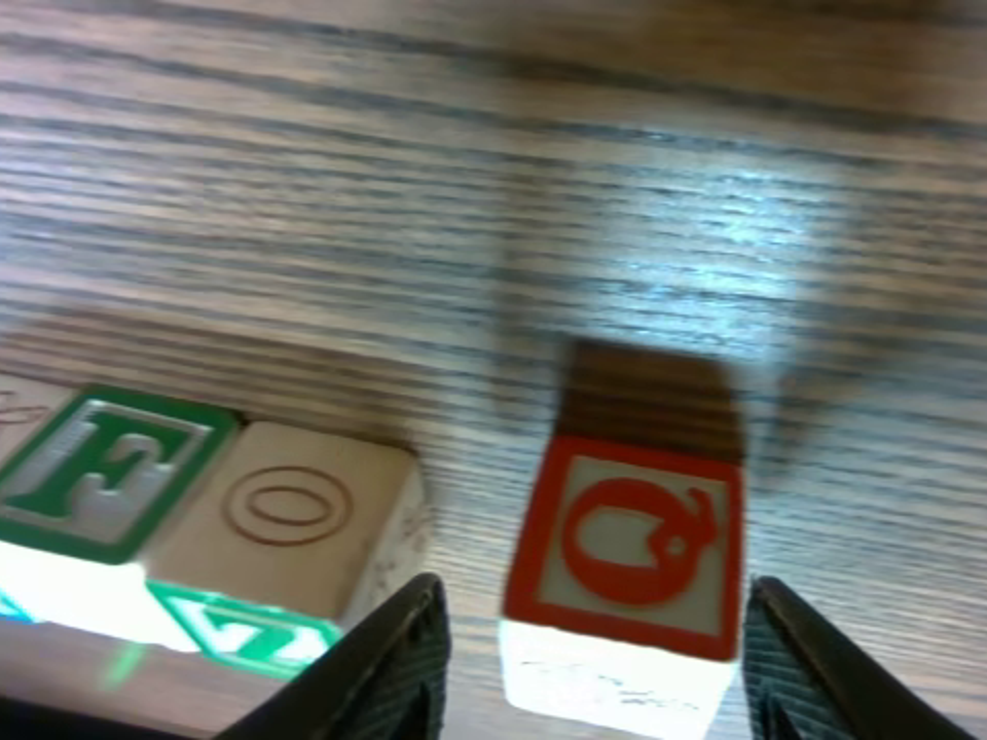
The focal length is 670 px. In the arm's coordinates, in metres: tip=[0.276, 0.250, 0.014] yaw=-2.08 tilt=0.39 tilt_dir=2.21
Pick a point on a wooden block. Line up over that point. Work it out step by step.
Wooden block: at (619, 634)
Spot straight below the gripper: (590, 612)
Gap right in the picture ≈ 0.005 m
Gap up in the picture ≈ 0.012 m (measured in the arm's xy plane; from this camera angle, the point appears below the landing spot)
Picture right, in the arm's axes = (cos(yaw), sin(yaw)) = (cos(-2.08), sin(-2.08)) = (-0.487, -0.873)
Picture up, in the arm's axes = (-sin(yaw), cos(yaw)) = (0.873, -0.487)
Move = gap right · picture right + gap up · picture up = 0.005 · (-0.487, -0.873) + 0.012 · (0.873, -0.487) = (0.008, -0.010) m
Goal = tip + move = (0.276, 0.250) + (0.008, -0.010) = (0.284, 0.240) m
Length of the move = √(0.008² + (-0.010)²) = 0.013 m
Lined up before moving (within 0.02 m)? 0.013 < 0.02, so yes
